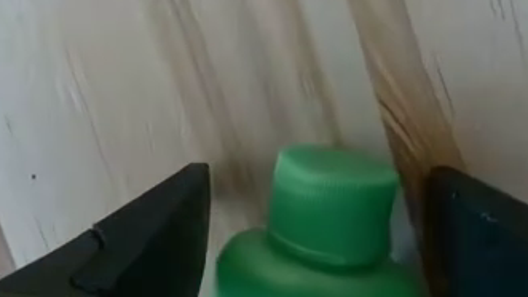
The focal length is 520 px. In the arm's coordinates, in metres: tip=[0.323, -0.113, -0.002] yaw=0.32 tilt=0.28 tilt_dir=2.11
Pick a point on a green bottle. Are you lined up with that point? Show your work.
Green bottle: at (321, 272)
Going straight down, the gripper lands at: (320, 199)
Gap right in the picture ≈ 0.000 m
Gap up in the picture ≈ -0.006 m
Picture right, in the arm's axes = (cos(yaw), sin(yaw)) = (cos(0.32), sin(0.32)) = (0.949, 0.315)
Picture up, in the arm's axes = (-sin(yaw), cos(yaw)) = (-0.315, 0.949)
Move = gap right * picture right + gap up * picture up = 0.000 * (0.949, 0.315) + (-0.006) * (-0.315, 0.949) = (0.002, -0.006) m
New position = tip + move = (0.323, -0.113) + (0.002, -0.006) = (0.325, -0.119) m
Length of the move = sqrt(0.002^2 + (-0.006)^2) = 0.006 m
Lined up (within 0.02 m)? 0.006 < 0.02, so yes
